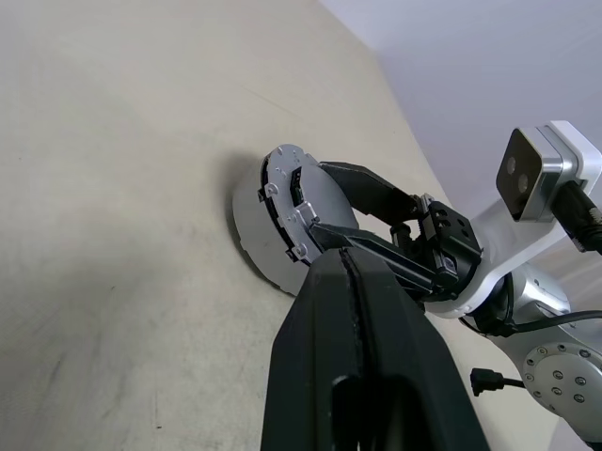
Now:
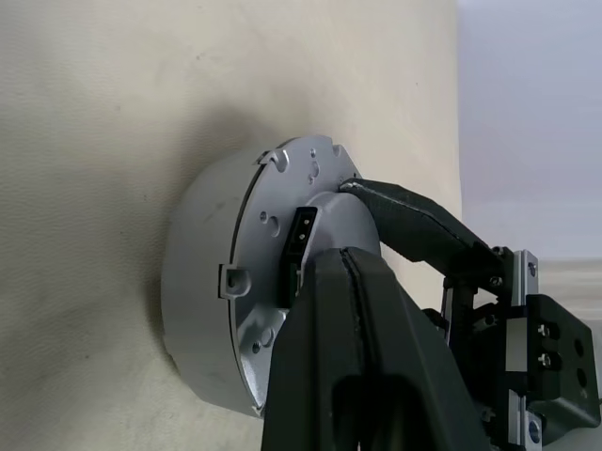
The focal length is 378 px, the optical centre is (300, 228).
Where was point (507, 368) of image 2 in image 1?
[428, 247]
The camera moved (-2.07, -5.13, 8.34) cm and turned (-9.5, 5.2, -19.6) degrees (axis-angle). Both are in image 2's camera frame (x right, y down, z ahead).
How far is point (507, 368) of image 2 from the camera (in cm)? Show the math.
Same point in image 1: (428, 247)
Lens distortion: small
Corrected for the turn = (428, 247) rotated by (9.5, -5.2, 19.6) degrees = (388, 221)
Parallax in y = 221 - 368 = -147 px
Pixels from centre = 221 - 228 = -7 px
Depth = (focal length · move down - pixels from centre · move ahead) / parallax = (378 · (-5.13) - (-7) · 8.34) / (-147) = (-1939.14 - (-58.38)) / (-147) = -1880.76 / (-147) = 12.8 cm
